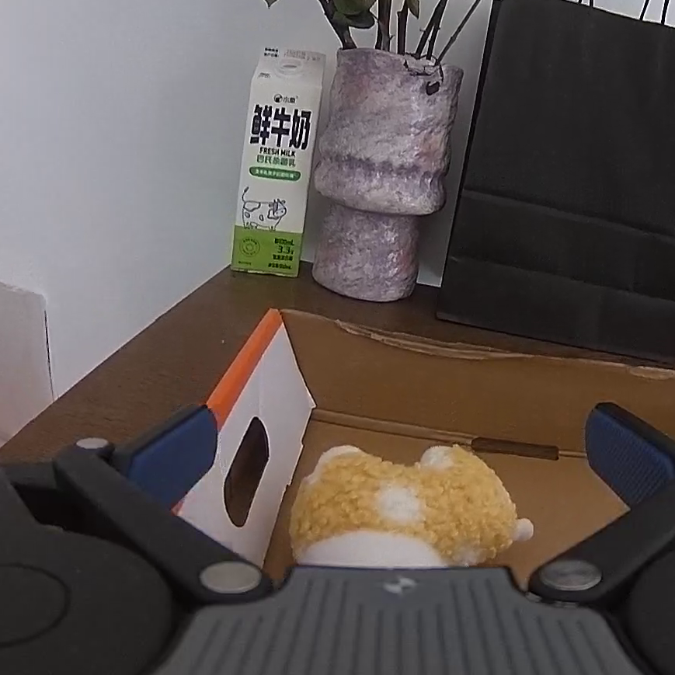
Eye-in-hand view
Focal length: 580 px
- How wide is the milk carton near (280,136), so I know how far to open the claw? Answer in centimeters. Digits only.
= 6.9
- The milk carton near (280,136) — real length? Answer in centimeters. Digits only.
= 23.3
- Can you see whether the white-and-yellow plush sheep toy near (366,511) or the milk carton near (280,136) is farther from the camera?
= milk carton
